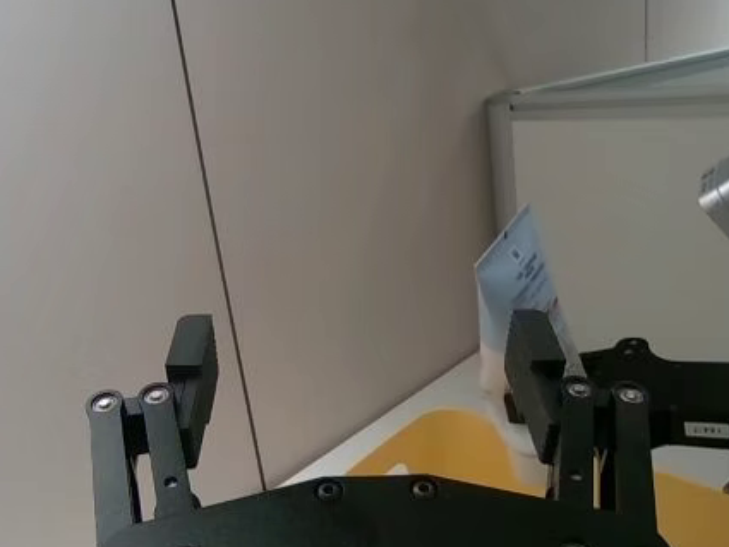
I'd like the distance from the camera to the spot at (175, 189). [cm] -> about 61 centimetres
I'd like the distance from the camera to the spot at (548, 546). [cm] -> about 12 centimetres
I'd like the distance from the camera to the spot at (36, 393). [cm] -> about 53 centimetres
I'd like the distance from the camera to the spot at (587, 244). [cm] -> about 92 centimetres
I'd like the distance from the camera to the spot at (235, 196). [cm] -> about 66 centimetres
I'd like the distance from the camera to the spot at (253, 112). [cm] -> about 66 centimetres
